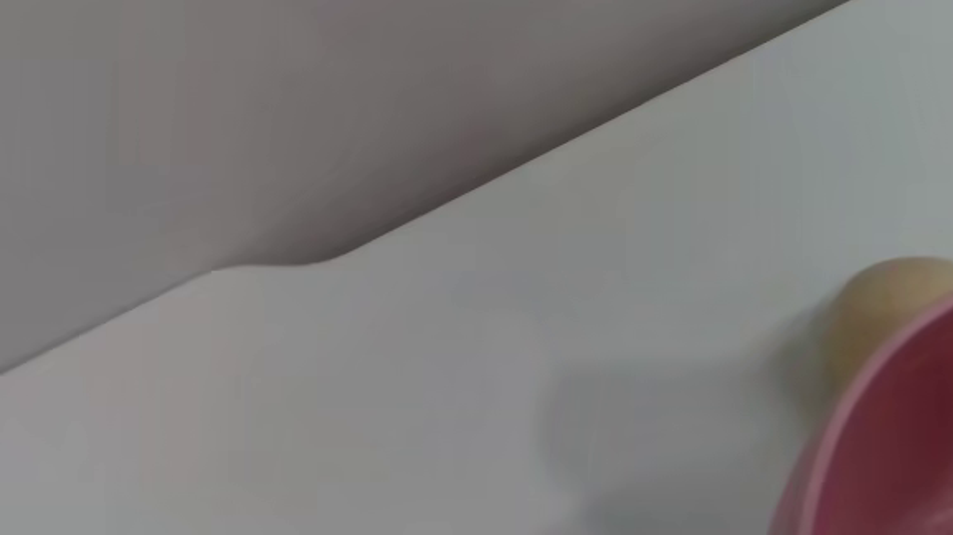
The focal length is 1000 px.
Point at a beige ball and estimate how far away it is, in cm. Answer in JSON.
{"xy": [892, 303], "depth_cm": 31.3}
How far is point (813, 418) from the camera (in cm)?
34.2
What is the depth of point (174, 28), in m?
0.333
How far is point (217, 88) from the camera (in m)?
0.359
